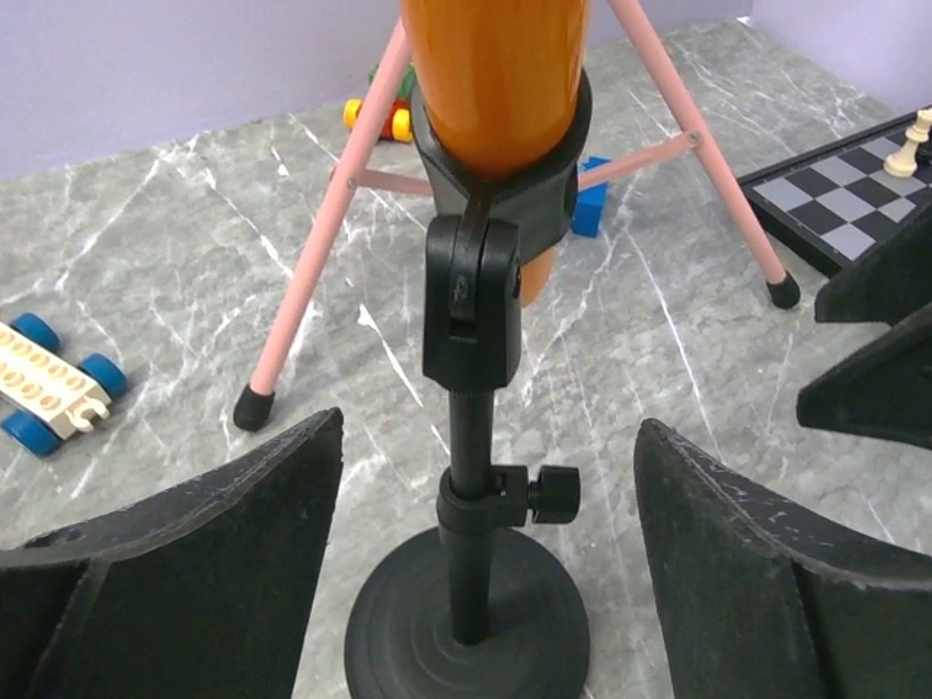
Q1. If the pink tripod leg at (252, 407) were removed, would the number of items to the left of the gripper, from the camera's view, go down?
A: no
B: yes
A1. B

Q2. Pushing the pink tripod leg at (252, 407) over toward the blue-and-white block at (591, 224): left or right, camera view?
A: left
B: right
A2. B

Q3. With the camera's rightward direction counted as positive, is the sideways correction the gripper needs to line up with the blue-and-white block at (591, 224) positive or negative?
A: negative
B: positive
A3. B

